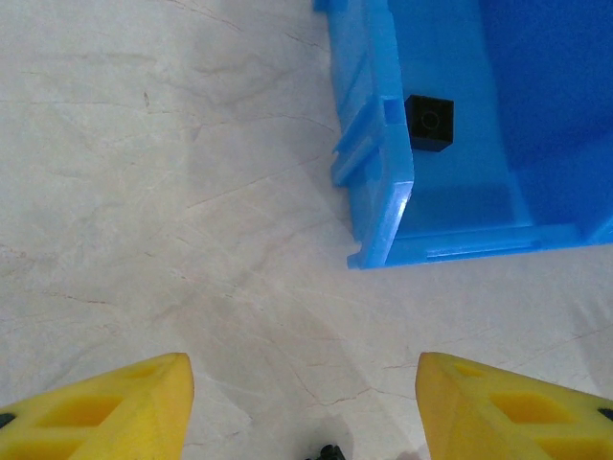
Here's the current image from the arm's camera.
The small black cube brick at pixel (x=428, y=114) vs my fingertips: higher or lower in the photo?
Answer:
In the photo, the small black cube brick at pixel (x=428, y=114) appears higher than the fingertips.
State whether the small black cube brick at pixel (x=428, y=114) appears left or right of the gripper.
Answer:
The small black cube brick at pixel (x=428, y=114)? right.
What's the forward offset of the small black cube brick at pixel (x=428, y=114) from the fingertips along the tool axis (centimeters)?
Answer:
Around 20.1cm to go.
